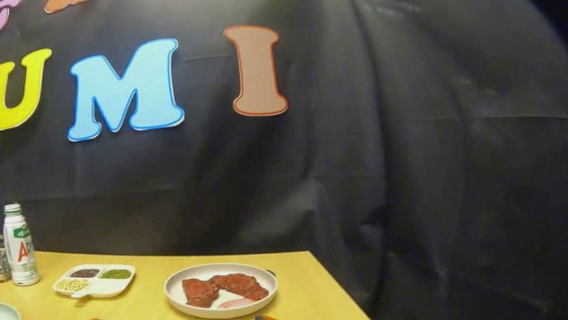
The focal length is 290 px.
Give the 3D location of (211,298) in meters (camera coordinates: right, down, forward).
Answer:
(-0.082, 0.200, 0.325)

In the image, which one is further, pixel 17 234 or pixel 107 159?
pixel 107 159

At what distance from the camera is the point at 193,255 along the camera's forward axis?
1.895 feet

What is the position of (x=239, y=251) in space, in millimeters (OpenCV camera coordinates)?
(-89, 224, 597)

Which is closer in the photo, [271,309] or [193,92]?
[271,309]

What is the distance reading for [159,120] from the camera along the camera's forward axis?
1.985 feet

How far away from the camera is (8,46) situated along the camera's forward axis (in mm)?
571

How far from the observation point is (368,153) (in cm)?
67.7

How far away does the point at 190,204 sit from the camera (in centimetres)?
59.7

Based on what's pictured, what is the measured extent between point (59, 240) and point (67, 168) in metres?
0.208

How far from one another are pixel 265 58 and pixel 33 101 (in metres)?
0.619

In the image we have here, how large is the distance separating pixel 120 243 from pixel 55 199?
0.215 meters

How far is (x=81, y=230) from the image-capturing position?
1.762ft

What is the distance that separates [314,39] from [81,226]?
752mm

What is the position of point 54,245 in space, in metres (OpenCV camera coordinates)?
(-0.543, 0.225, 0.516)

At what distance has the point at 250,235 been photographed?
609 millimetres

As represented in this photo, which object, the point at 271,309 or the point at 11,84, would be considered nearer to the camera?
the point at 271,309

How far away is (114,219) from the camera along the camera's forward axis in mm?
556

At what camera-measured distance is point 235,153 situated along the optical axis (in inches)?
24.70

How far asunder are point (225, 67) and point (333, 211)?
439mm

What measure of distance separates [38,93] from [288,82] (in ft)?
2.126
